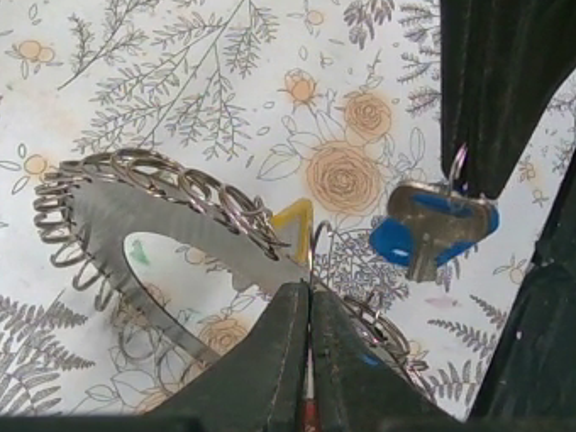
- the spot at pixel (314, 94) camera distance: 13.9 in.
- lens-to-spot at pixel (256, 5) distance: 14.3 in.
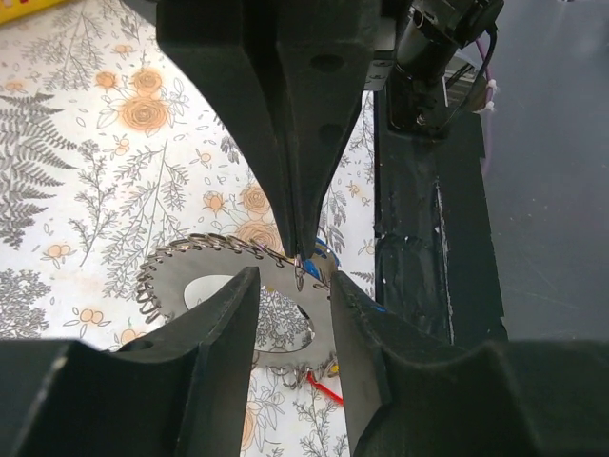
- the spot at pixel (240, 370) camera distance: 4.3 in.
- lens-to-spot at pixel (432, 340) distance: 3.1 in.
